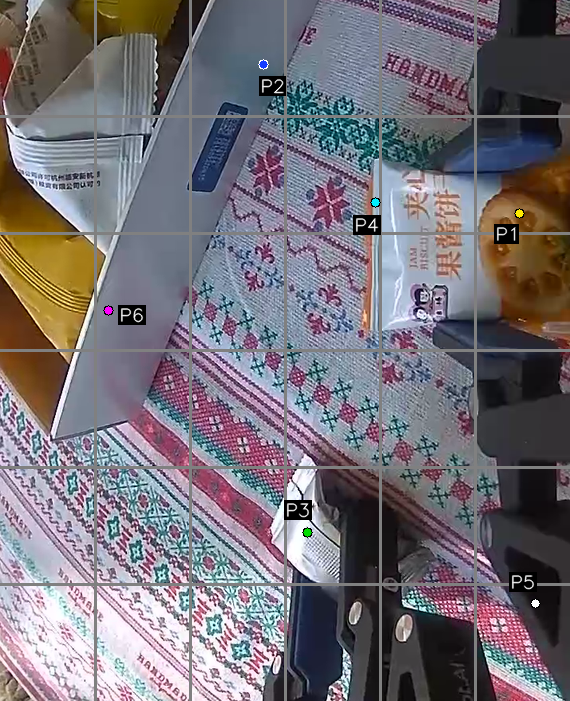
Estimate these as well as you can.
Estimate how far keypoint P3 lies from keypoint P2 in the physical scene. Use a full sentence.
The straight-line distance between keypoint P2 and keypoint P3 is 15.5 centimetres.
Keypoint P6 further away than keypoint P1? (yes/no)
Yes.
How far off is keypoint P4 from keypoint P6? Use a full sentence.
Keypoint P4 lies at a distance from keypoint P6 of about 10.2 centimetres.
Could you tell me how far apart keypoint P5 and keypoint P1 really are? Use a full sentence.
The distance of keypoint P5 from keypoint P1 is about 8.5 centimetres.
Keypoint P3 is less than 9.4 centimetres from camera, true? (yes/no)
No.
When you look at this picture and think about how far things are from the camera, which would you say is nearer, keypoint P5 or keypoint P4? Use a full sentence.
In this photo, of keypoint P5 and keypoint P4, the one closer to the camera is keypoint P5.
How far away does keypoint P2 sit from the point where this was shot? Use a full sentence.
The range from the camera to keypoint P2 is 17.8 centimetres.
